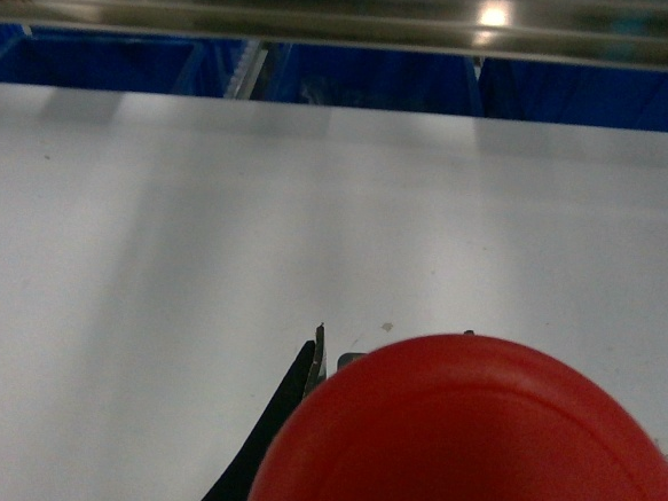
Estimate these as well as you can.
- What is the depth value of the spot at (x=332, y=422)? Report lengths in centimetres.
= 6.9
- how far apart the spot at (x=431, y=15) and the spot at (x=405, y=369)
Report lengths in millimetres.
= 224
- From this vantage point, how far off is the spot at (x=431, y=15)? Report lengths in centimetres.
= 24.0
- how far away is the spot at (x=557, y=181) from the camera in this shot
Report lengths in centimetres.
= 31.3
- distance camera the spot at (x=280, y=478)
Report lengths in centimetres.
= 6.2
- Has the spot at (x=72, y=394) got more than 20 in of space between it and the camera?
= no
